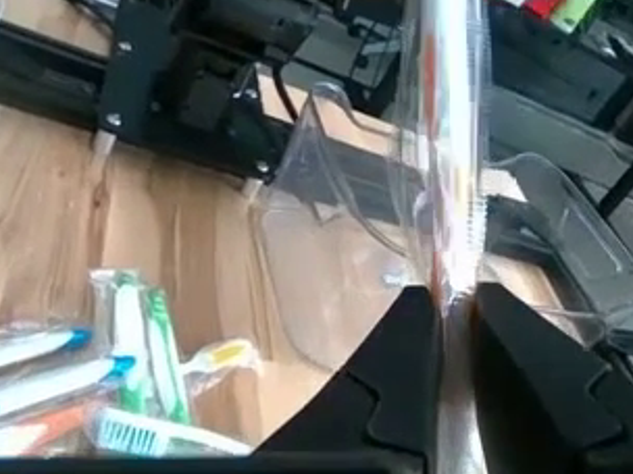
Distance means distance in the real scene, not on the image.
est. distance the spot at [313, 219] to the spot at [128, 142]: 14.3 centimetres.
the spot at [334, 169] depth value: 38.6 centimetres.
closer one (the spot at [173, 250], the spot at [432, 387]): The spot at [432, 387].
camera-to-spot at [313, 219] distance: 41.5 centimetres.
